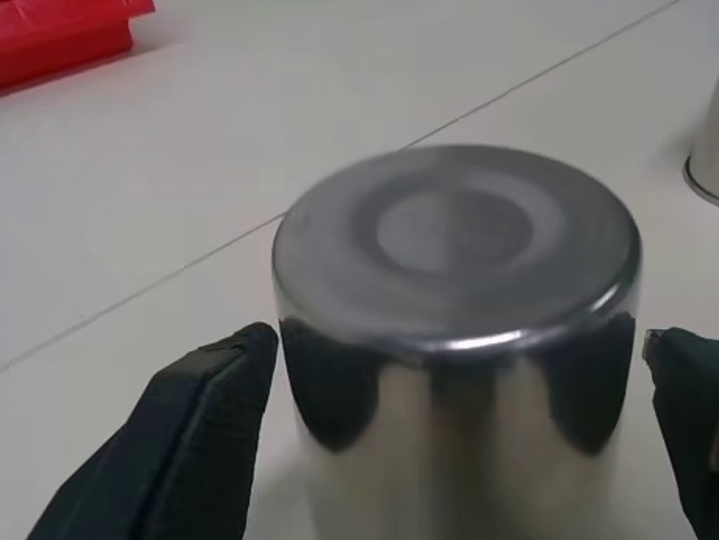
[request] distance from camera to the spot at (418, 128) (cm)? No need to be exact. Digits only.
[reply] 28
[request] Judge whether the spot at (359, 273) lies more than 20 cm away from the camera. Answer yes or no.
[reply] no
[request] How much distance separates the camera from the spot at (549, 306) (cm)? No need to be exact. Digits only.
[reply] 7
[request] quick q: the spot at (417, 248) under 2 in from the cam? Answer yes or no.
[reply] no
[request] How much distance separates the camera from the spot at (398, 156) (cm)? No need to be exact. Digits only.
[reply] 10
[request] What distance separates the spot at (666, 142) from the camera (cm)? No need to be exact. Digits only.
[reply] 25
